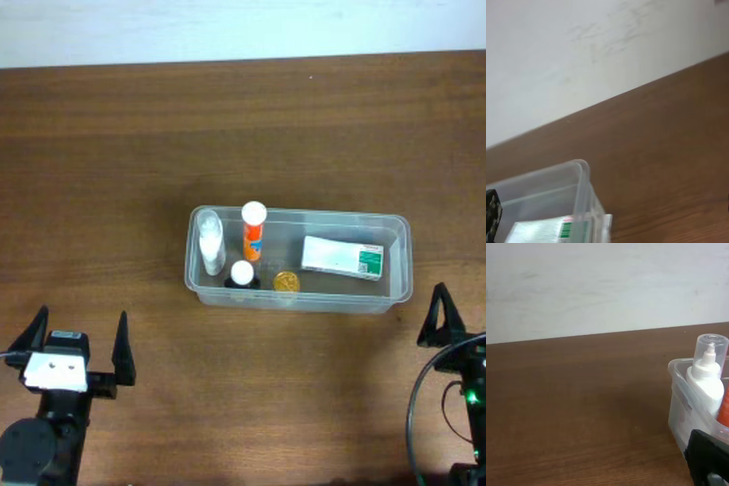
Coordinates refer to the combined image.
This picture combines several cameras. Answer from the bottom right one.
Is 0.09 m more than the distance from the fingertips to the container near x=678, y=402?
no
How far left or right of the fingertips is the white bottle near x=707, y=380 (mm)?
right by 139 mm
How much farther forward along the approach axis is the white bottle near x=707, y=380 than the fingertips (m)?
0.139 m
